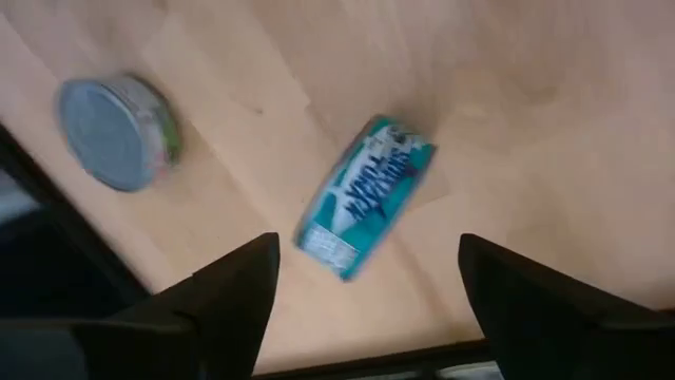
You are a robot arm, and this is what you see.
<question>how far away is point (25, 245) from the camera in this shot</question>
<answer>39.0 cm.</answer>
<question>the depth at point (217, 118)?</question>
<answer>25.2 cm.</answer>
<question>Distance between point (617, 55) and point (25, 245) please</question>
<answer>55.9 cm.</answer>
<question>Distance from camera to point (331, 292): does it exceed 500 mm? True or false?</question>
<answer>False.</answer>
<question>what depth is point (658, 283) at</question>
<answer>20.4 cm.</answer>
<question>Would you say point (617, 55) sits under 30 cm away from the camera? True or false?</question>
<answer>True.</answer>
